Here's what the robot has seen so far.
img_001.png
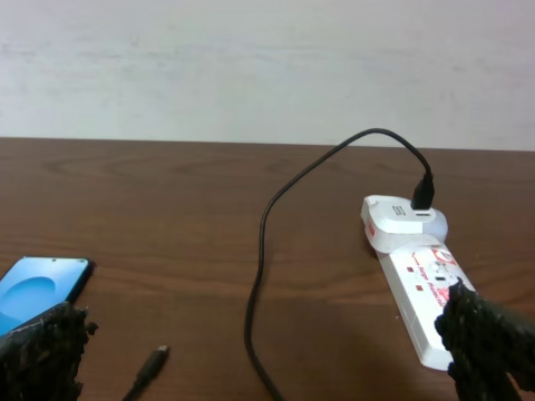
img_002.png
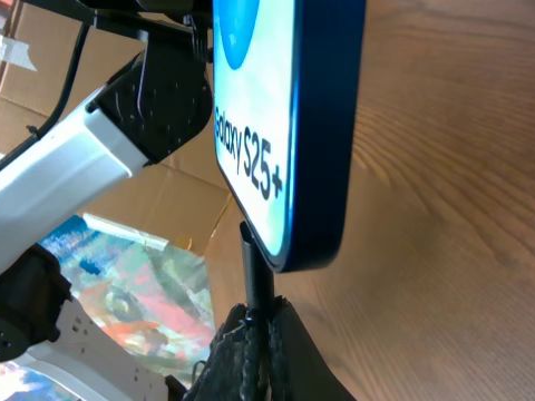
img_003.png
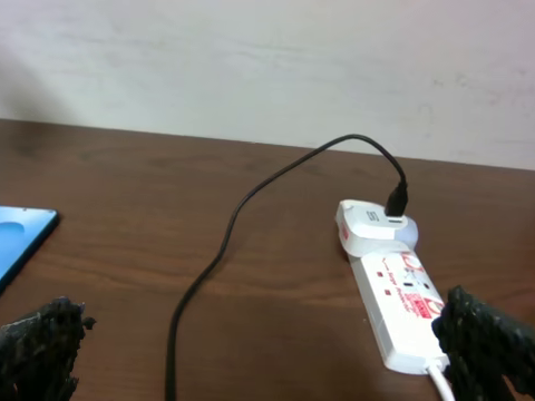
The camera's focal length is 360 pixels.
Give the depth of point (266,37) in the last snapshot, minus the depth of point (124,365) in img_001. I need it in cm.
27.8 centimeters
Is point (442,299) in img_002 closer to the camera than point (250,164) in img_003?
yes
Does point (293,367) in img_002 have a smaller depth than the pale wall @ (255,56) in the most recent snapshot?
yes
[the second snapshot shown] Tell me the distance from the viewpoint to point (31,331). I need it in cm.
31.1 centimeters
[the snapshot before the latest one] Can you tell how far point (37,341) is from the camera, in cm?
31.9 centimeters
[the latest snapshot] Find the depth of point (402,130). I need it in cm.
62.0 centimeters
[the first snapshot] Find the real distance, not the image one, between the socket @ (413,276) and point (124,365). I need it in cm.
23.8 centimeters
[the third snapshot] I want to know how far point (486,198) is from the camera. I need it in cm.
52.8 centimeters
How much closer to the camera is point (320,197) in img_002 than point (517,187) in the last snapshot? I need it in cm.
52.0 centimeters
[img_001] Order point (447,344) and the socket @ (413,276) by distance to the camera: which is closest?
point (447,344)
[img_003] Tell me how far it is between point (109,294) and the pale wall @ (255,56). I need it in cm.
40.4 centimeters
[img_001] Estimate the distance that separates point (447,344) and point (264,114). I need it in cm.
53.0 centimeters
